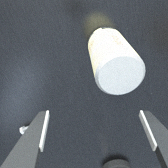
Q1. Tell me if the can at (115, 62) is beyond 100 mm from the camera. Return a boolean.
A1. true

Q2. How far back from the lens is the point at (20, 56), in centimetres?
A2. 32.3 cm from the camera.

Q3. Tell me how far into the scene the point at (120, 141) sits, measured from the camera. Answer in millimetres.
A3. Roughly 479 mm.

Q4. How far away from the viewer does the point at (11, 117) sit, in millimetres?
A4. Roughly 408 mm from the viewpoint.

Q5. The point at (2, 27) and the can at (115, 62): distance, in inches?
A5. It's about 8.5 in.

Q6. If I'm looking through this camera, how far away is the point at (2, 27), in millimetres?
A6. Depth: 290 mm.

